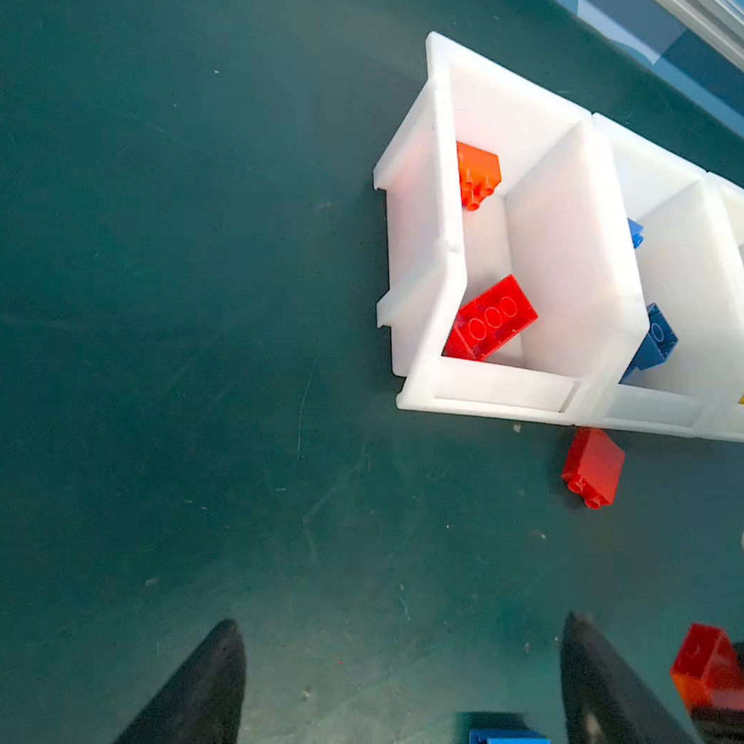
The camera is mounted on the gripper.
- Moving the center of a region of interest from the held red brick located at (712, 668) over to the loose red brick located at (593, 468), is the horizontal move to the left or right?
- left
- In image pixel coordinates, with x growing rightward, does the held red brick located at (712, 668) have a smaller x value than the loose red brick located at (593, 468)?
- no
